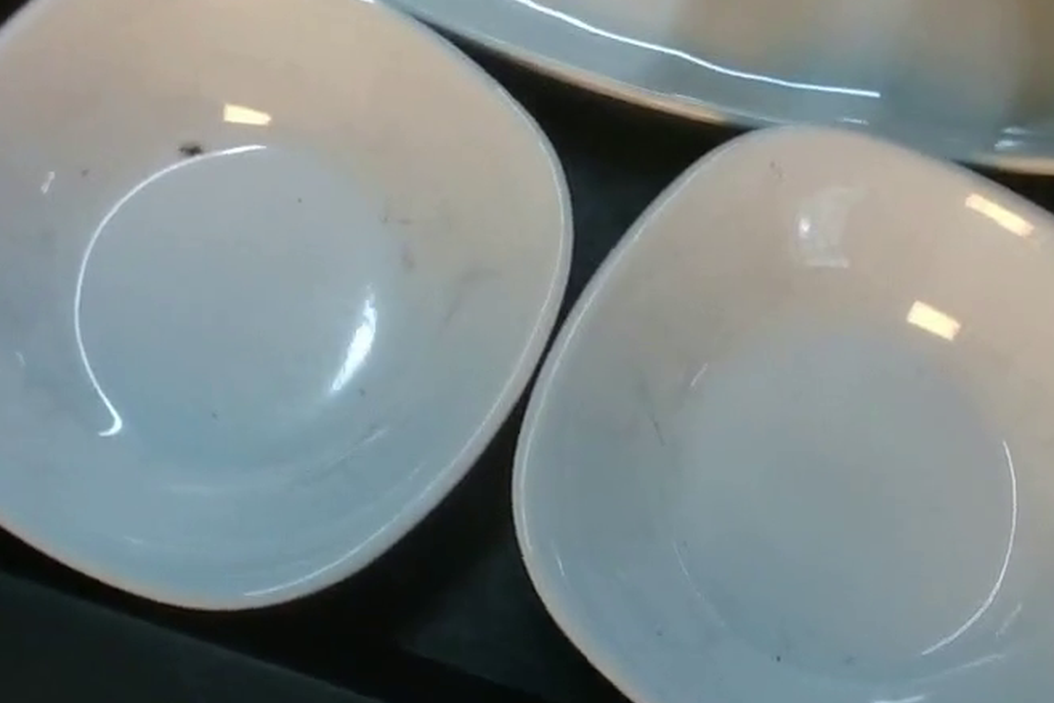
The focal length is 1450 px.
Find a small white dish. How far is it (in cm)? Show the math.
Position in the image: (206, 259)
Edge pixels: (14, 533), (401, 16)
Size in pixels = sqrt((401 - 14)^2 + (533 - 16)^2) = 646 px
True size: about 12.6 cm
Distance from the camera = focal length * true size / size in pixels = 1450 * 12.6 / 646 = 28.3 cm
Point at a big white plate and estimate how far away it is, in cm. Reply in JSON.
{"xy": [1032, 29], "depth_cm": 32.2}
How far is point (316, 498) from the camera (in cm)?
27.9
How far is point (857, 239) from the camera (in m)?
0.297
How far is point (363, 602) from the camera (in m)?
0.283
